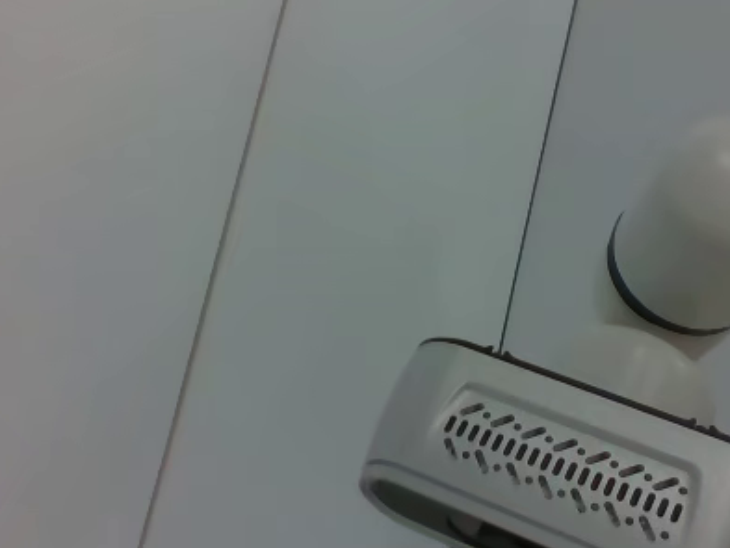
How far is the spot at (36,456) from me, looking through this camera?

0.586 metres

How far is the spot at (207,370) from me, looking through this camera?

0.680 metres

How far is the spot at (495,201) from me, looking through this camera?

0.937 metres

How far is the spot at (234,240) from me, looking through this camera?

0.694 metres

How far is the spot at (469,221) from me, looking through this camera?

0.907 metres

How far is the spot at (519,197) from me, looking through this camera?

0.967 metres

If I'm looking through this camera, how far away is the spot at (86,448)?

0.611 metres

